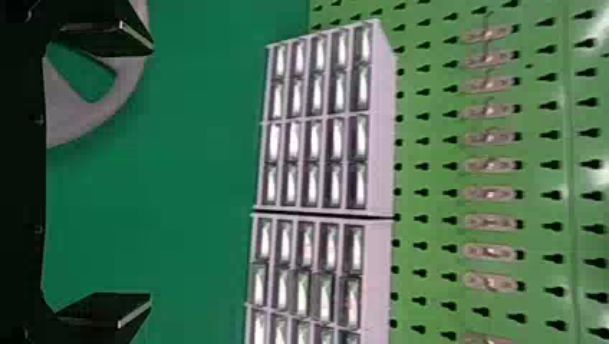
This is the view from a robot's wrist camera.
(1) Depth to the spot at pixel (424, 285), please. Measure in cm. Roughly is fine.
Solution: approximately 56 cm
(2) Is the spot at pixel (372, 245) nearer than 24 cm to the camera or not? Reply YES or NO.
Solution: NO
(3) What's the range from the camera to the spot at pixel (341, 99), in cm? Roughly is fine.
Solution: approximately 52 cm
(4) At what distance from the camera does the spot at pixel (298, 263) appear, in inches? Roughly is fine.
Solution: approximately 20 in
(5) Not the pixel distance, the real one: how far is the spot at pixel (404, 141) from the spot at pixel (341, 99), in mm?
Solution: approximately 175 mm
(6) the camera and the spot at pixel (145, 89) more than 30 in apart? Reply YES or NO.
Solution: NO
